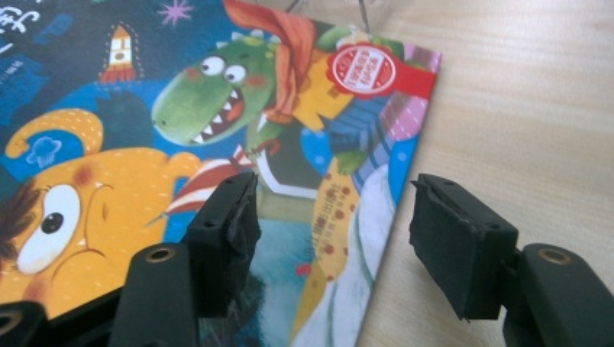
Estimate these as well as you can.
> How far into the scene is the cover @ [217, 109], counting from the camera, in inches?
about 5.9in
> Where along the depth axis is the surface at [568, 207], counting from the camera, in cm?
about 11.6cm
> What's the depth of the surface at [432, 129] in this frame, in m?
about 0.153m
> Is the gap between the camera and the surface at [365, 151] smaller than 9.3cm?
no
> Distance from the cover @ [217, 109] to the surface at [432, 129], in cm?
about 10.4cm
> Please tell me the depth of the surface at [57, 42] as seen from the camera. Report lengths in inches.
about 6.6in
